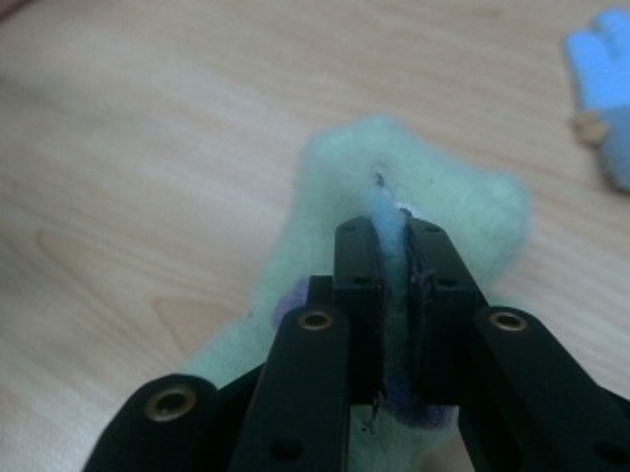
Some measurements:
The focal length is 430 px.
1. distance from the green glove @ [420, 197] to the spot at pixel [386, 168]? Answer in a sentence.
They're about 11 mm apart.
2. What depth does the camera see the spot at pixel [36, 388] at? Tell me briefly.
Approximately 147 mm.
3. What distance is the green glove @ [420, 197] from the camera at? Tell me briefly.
Depth: 101 mm.
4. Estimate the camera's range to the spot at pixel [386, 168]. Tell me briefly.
Maybe 103 mm.
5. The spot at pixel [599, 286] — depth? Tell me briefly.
Maybe 154 mm.
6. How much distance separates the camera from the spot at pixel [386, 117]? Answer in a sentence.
The spot at pixel [386, 117] sits about 197 mm away.
